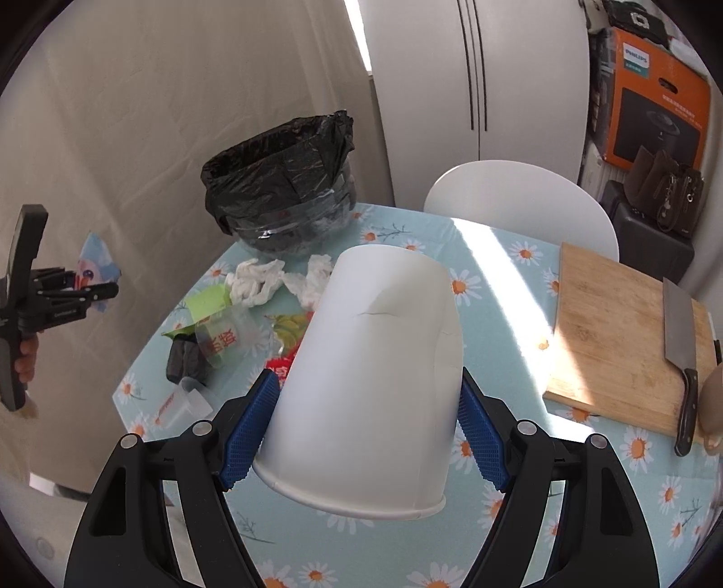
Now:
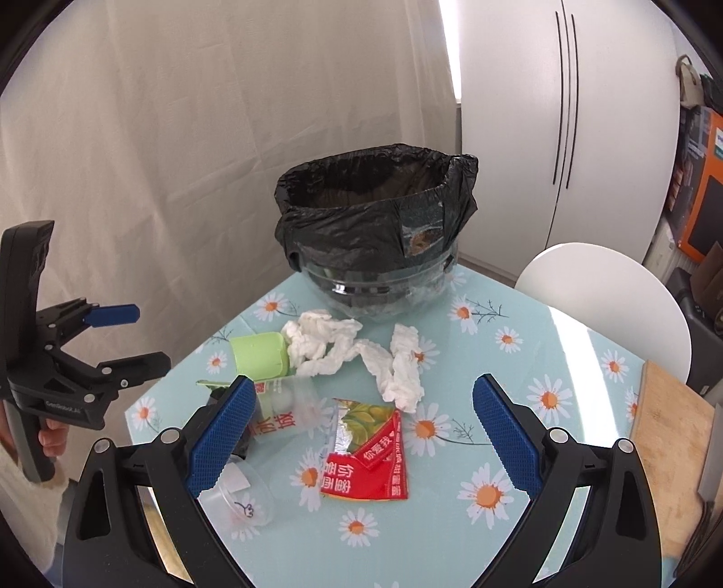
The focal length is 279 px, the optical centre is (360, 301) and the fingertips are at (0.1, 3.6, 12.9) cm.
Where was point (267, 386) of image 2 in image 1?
[211, 317]
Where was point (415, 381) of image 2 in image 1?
[325, 288]
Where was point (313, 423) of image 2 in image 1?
[253, 341]
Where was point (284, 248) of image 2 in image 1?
[214, 216]
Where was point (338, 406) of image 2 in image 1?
[269, 322]
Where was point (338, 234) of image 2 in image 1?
[244, 189]
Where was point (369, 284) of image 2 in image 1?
[284, 228]
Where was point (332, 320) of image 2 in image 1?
[261, 264]
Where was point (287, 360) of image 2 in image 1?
[229, 302]
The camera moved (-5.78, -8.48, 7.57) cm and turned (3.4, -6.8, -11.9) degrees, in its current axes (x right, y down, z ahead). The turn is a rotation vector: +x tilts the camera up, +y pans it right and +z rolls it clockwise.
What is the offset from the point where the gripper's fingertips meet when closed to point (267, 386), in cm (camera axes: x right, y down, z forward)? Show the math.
Same point in image 1: (211, 317)
Lens distortion: too large to triangulate
Depth ~ 26.5 cm
Right of the camera ~ -9.6 cm
Down from the camera ~ 8.7 cm
From the fingertips = (right, down, depth) - fingertips = (-9.6, 8.7, 26.5) - (0.1, 3.6, 12.9) = (-9.7, 5.1, 13.6) cm
Between the fingers? no
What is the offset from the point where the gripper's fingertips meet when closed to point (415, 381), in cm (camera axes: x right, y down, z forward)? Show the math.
Same point in image 1: (325, 288)
Lens distortion: small
Without the rotation = (325, 288) rotated by (-3.4, 6.8, 11.9) degrees = (360, 301)
Shift in y = 301 - 381 = -80 px
Pixels from centre = 301 - 301 = 0 px
Depth = (focal length * move down - pixels from centre * move ahead) / shift = (279 * (-8.48) - 0 * 7.57) / (-80) = (-2365.92 - 0) / (-80) = -2365.92 / (-80) = 29.6 cm
Right of the camera ~ 6.1 cm
Down from the camera ~ 9.0 cm
From the fingertips = (right, down, depth) - fingertips = (6.1, 9.0, 29.6) - (0.1, 3.6, 12.9) = (6.0, 5.4, 16.7) cm
Between the fingers? no
